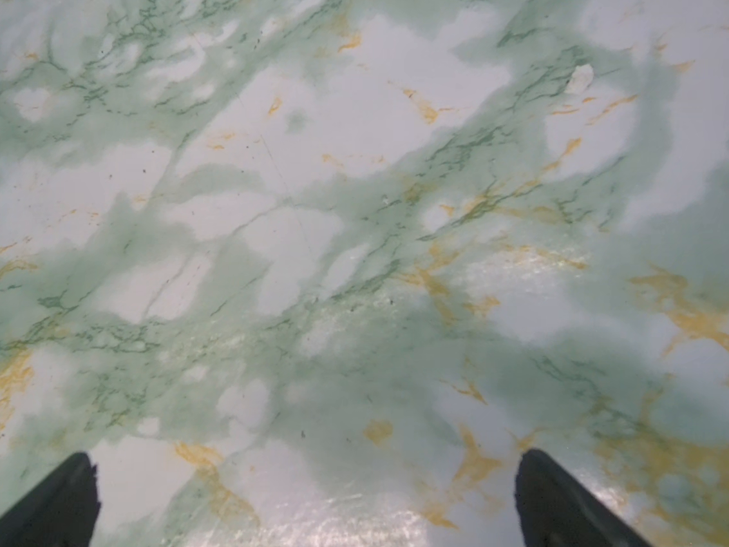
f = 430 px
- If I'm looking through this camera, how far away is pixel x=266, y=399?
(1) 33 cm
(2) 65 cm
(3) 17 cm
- (3) 17 cm
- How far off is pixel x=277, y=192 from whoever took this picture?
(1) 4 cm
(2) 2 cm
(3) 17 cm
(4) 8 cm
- (3) 17 cm
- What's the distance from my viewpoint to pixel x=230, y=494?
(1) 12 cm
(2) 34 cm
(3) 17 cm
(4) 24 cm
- (3) 17 cm
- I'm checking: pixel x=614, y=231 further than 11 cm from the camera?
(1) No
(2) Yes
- (2) Yes
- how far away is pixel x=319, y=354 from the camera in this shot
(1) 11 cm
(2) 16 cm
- (2) 16 cm
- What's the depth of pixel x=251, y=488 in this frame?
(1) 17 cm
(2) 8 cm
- (1) 17 cm
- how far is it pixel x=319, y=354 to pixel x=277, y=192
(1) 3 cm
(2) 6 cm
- (2) 6 cm
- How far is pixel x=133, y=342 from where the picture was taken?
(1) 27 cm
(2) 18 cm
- (2) 18 cm
